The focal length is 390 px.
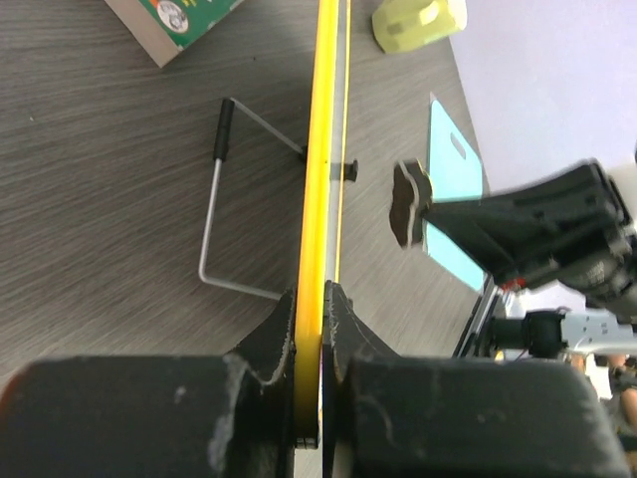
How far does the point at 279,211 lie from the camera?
0.364m

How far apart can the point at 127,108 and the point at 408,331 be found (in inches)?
16.62

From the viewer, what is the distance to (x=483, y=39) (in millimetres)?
817

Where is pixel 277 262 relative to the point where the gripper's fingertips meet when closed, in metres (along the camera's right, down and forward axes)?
(-0.035, 0.001, 0.205)

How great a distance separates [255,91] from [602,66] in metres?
0.731

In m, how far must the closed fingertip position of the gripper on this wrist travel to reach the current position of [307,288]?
0.052

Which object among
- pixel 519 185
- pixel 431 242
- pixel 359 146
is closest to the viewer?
pixel 359 146

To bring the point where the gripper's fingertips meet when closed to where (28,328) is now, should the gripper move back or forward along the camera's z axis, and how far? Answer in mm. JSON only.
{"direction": "forward", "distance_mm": 58}

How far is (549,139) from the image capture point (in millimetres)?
833

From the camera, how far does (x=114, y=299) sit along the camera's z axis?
24.3cm

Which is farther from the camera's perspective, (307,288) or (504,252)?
(504,252)

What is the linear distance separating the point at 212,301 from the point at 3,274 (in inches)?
5.14

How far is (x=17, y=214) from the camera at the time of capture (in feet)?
0.686

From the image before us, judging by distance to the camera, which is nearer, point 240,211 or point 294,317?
point 294,317

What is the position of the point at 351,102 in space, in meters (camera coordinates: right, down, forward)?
(0.041, -0.174, 0.489)

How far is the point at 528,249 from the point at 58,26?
35.0cm

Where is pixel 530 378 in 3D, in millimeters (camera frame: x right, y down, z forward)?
(18, 12, 33)

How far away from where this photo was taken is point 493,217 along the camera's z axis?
28.7cm

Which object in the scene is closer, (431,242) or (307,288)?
(307,288)

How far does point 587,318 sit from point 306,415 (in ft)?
2.277

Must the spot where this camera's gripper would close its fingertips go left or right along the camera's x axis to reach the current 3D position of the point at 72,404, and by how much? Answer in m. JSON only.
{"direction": "left", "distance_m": 0.017}

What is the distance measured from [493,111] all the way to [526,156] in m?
0.127

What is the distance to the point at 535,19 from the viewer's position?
758 mm

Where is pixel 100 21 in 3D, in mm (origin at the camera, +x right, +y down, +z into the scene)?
(-145, -146, 256)

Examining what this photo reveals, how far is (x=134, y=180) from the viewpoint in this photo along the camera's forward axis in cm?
26.1

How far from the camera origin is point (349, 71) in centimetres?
49.3

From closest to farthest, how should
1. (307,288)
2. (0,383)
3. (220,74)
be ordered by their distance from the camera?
(307,288)
(0,383)
(220,74)
